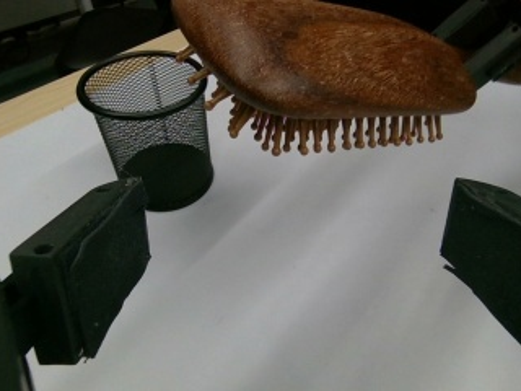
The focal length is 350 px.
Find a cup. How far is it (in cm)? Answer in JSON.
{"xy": [150, 123], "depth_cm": 23.1}
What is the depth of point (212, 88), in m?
0.429
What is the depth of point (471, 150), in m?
0.373
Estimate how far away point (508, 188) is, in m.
0.338
